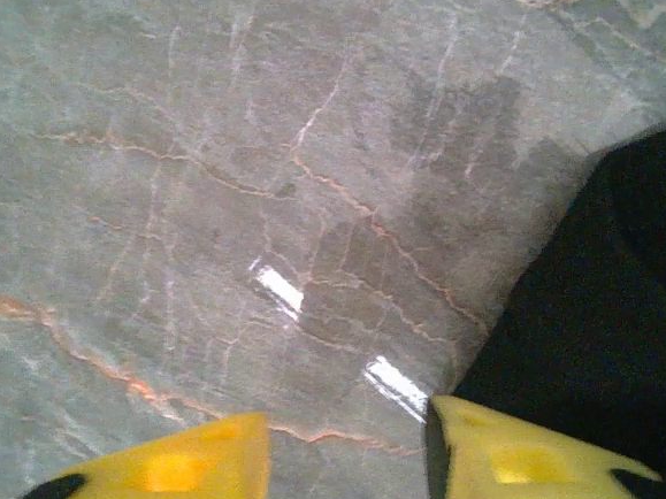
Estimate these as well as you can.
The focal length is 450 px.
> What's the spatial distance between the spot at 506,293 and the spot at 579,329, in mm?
Roughly 18 mm in a straight line.
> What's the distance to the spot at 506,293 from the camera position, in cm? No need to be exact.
Close to 11 cm.
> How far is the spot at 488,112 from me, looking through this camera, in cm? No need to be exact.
I'd estimate 10 cm.
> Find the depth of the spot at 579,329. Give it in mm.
Estimated at 90 mm.
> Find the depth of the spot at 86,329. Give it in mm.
137 mm, roughly.
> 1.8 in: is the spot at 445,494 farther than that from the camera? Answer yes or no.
yes
